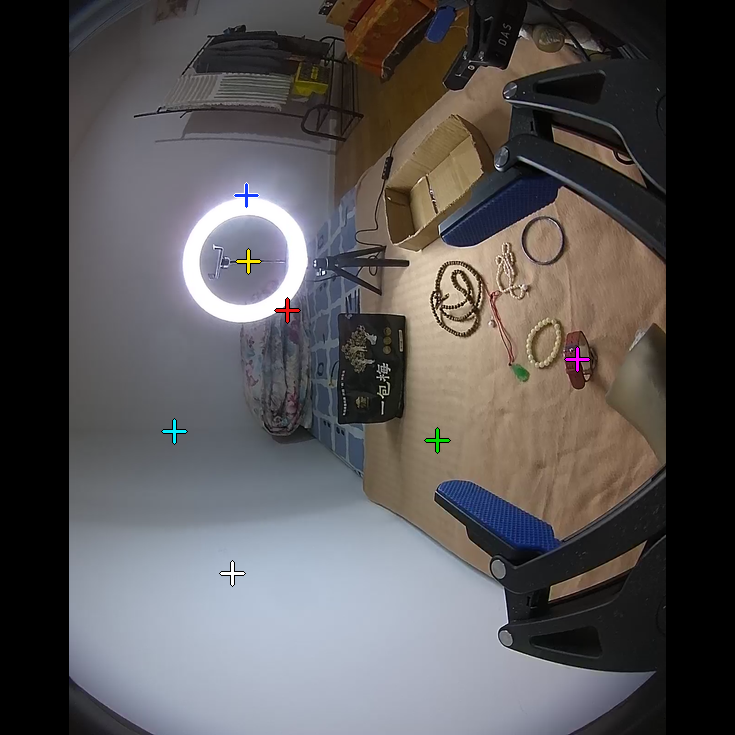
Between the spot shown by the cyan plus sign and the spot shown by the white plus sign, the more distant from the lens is the spot shown by the cyan plus sign.
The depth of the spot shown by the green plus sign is 51.0 centimetres.
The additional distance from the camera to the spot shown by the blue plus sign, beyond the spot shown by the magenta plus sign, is 137.8 centimetres.
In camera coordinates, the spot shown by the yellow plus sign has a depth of 50.1 centimetres.
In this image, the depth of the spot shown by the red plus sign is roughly 131.8 centimetres.
